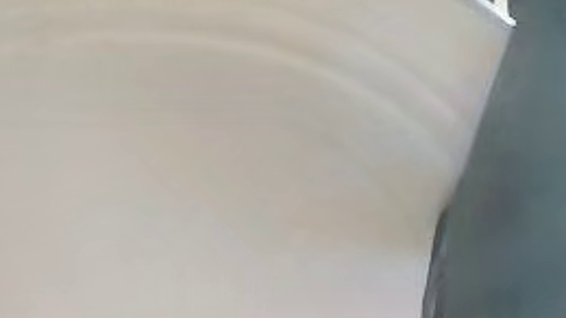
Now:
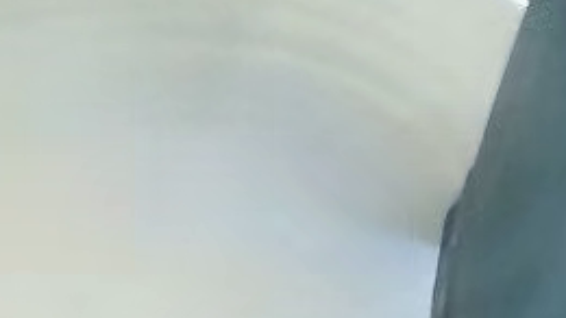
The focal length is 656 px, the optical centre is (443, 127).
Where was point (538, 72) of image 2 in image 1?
moved
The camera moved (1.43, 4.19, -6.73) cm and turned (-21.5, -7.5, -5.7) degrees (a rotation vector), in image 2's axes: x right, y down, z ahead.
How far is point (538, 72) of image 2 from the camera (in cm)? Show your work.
Same point in image 1: it moved, so can't triangulate
Depth by eye ≈ 6.7 cm
